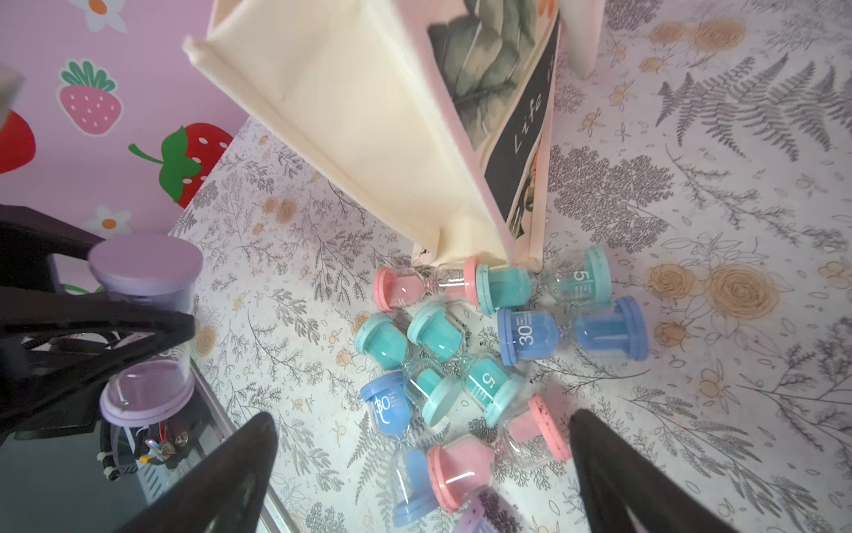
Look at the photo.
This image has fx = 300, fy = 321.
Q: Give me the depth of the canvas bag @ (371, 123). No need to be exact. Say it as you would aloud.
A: One hundred fifty-nine millimetres
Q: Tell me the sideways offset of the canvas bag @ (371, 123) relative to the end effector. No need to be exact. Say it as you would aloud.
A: Left twenty-eight millimetres
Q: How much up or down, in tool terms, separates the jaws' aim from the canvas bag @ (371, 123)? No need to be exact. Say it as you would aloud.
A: Up seventy-eight millimetres
